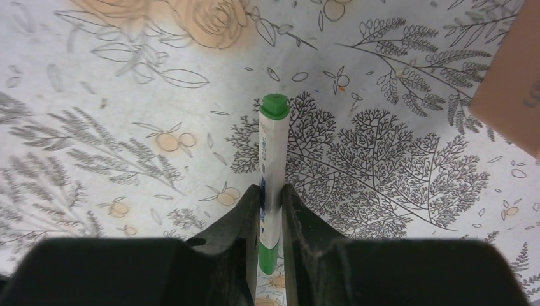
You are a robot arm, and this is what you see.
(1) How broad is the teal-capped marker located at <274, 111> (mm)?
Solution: Approximately 12 millimeters.
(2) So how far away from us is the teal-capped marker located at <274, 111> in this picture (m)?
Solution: Approximately 0.110 meters.
